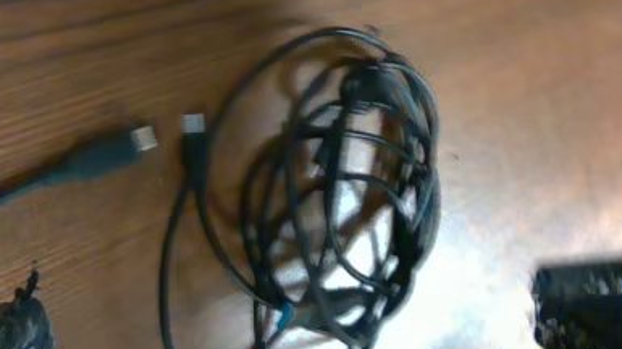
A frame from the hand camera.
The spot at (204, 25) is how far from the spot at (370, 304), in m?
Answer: 0.155
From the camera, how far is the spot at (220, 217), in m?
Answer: 0.220
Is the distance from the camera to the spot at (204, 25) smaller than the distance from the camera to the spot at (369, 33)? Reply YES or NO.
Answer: YES
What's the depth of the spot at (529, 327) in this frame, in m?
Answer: 0.358
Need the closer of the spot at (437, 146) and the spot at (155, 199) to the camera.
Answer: spot at (155, 199)
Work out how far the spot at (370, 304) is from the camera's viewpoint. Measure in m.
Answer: 0.265
